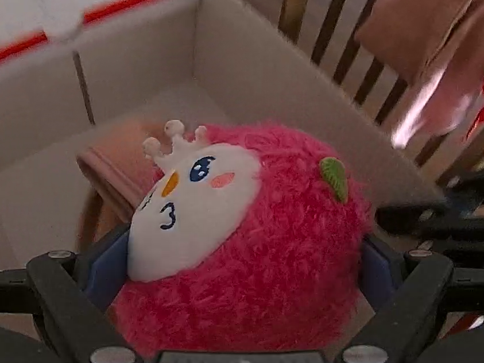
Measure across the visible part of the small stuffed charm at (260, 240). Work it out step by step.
True size ~ 6.9 cm
Edge pixels: (129, 237), (360, 244)
Apparent size = sqrt((360 - 129)**2 + (244 - 237)**2) = 231 px
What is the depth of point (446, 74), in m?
0.596
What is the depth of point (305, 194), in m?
0.120
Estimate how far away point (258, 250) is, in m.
0.112
